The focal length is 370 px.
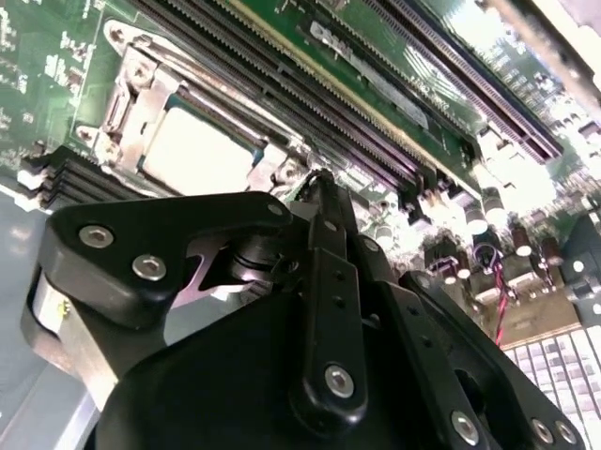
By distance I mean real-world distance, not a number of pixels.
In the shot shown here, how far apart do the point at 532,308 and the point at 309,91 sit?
5.70 inches

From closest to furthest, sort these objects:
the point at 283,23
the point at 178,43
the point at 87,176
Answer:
1. the point at 283,23
2. the point at 178,43
3. the point at 87,176

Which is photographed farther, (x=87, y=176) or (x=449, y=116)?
(x=87, y=176)

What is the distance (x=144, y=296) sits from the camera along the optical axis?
0.07 meters

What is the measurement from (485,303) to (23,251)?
238mm

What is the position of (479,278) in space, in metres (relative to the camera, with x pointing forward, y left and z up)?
(0.190, -0.092, -0.029)

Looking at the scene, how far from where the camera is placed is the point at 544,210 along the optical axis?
0.16 m

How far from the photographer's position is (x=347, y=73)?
105mm

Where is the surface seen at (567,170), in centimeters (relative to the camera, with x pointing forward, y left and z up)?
(14.4, -10.5, 2.0)

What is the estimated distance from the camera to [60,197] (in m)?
0.20

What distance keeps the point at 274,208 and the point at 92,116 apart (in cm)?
10.4

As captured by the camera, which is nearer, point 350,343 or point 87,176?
point 350,343

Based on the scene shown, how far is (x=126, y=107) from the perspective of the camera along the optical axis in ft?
0.49

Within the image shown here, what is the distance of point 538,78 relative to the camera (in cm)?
12.1

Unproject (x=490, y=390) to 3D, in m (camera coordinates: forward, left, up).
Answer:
(0.091, -0.047, -0.042)

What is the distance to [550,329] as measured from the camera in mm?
163

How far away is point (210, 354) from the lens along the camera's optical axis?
67mm

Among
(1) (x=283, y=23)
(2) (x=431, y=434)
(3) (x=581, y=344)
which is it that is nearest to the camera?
(2) (x=431, y=434)

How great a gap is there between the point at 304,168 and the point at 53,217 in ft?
0.34

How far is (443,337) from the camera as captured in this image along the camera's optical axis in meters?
0.10

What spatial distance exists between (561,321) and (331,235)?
0.397 ft

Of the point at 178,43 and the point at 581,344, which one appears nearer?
the point at 178,43

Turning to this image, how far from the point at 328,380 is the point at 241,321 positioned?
0.074 ft
